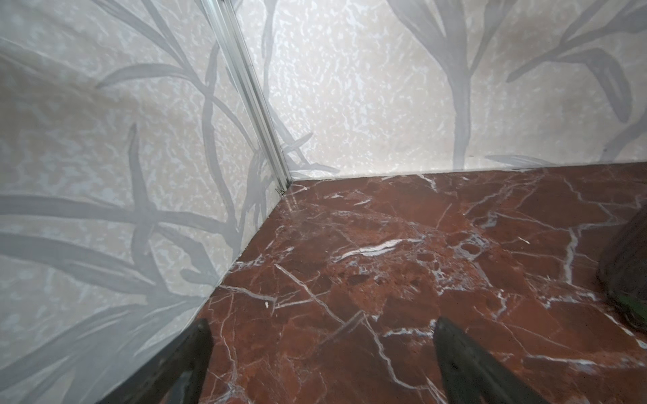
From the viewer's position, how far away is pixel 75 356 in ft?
0.827

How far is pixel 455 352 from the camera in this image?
78 mm

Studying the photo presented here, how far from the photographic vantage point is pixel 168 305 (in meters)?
0.342

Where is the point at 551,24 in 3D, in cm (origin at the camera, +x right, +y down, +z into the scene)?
(30.8, -22.3, 30.5)

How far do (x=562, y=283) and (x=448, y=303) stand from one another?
0.109m

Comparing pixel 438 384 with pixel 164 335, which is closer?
pixel 438 384

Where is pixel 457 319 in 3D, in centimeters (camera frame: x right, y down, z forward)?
(13.3, 11.0, 22.4)

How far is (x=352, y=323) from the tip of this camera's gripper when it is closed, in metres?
0.174

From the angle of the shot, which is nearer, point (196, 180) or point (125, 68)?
point (125, 68)

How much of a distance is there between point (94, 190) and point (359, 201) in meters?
0.369

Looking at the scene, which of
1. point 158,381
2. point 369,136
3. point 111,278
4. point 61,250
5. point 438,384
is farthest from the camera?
point 369,136

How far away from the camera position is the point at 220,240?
16.90 inches

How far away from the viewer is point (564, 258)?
24.3cm

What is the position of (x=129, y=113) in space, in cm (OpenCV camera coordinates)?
(-25.5, -10.9, 30.0)

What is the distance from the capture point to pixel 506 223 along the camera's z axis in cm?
29.7

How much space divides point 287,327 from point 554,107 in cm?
49.0

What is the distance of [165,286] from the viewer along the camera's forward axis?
1.111ft

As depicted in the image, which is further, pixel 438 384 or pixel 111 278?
pixel 111 278

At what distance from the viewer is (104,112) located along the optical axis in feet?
0.907

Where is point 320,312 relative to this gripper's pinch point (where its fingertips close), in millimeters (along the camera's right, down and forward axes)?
(-1, 72, 173)

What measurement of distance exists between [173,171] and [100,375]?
253 millimetres

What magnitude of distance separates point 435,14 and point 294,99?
272 millimetres

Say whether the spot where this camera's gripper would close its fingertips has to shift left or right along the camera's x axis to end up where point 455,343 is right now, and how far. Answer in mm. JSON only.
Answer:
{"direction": "right", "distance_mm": 47}

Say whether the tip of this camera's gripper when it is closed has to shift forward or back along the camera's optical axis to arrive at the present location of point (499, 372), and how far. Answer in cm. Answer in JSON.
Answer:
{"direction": "back", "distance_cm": 3.0}

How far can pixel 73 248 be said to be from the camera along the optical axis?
0.828ft

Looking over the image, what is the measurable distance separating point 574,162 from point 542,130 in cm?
7.8

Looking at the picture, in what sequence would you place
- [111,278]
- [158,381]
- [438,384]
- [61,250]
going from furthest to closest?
[111,278] > [61,250] > [438,384] > [158,381]
